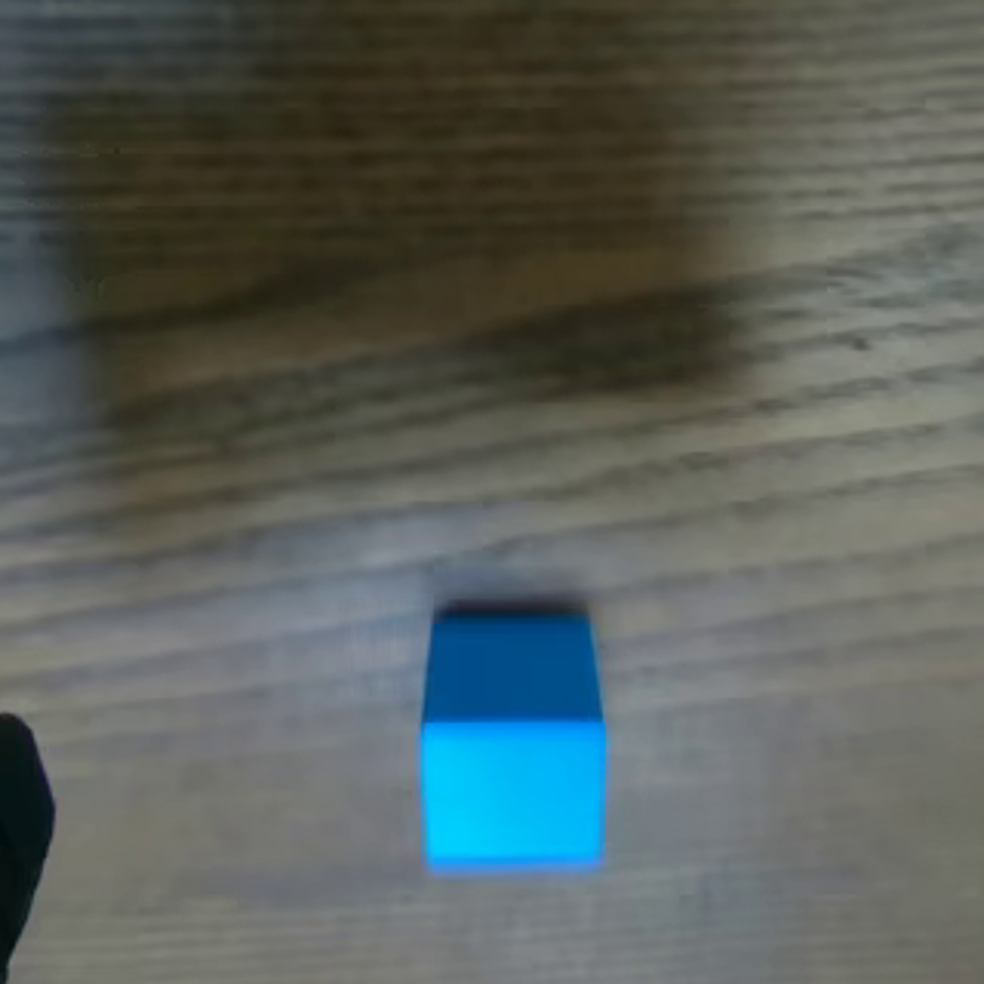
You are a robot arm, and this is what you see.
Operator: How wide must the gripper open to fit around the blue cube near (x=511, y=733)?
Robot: 25 millimeters
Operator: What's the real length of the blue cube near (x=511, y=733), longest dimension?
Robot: 38 millimeters
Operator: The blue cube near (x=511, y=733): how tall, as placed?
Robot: 26 millimeters
